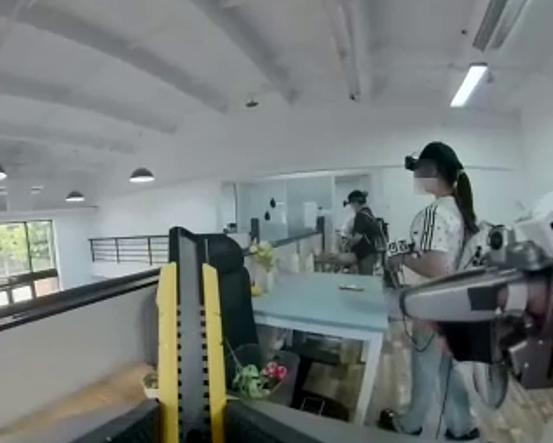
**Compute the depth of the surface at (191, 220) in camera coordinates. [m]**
roughly 6.23 metres

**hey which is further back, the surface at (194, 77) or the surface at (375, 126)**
the surface at (375, 126)

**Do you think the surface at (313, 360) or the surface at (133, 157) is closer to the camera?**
the surface at (313, 360)

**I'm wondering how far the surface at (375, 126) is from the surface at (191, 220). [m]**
roughly 4.50 metres

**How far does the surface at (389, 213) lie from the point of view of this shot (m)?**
roughly 5.49 metres

